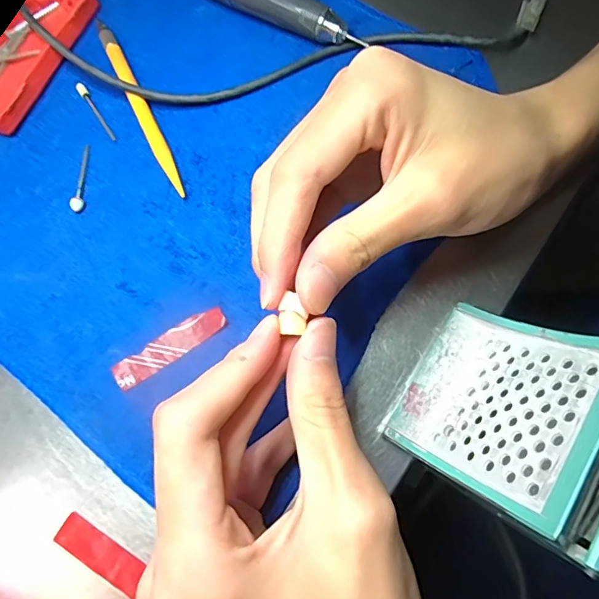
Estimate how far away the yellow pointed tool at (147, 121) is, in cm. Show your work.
Edges: (98, 21), (184, 198)
Real size across the line of sight ~ 11.3 cm
Size in the image = sqrt((184 - 98)**2 + (198 - 21)**2) = 197 px
Focal length ~ 480 px
Depth = focal length * real size / size in the image = 480 * 11.3 / 197 = 27.5 cm
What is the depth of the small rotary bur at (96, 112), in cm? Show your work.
Edges: (77, 83), (116, 141)
Real size across the line of sight ~ 4.1 cm
Size in the image = sqrt((116 - 77)**2 + (141 - 83)**2) = 70 px
Depth = focal length * real size / size in the image = 480 * 4.1 / 70 = 28.1 cm
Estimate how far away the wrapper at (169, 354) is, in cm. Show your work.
Edges: (114, 382), (222, 312)
Real size across the line of sight ~ 6.3 cm
Size in the image = sqrt((222 - 114)**2 + (382 - 312)**2) = 129 px
Depth = focal length * real size / size in the image = 480 * 6.3 / 129 = 23.4 cm
